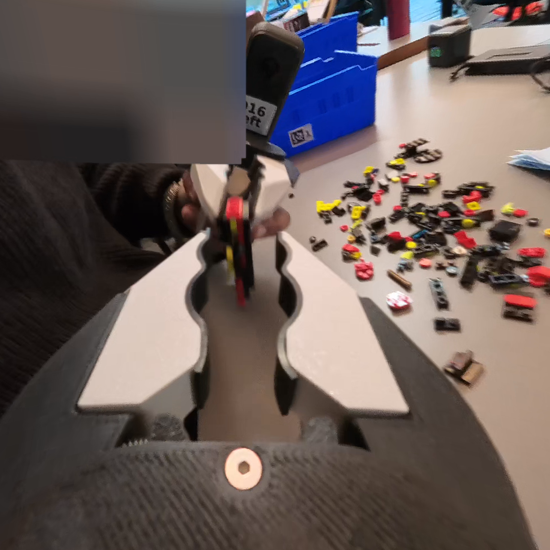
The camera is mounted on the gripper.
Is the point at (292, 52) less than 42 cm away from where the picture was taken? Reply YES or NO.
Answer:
YES
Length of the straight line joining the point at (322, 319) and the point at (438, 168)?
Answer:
37.7 cm
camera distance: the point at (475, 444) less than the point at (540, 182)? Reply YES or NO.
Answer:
YES
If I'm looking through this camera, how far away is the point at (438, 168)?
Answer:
38.4 cm
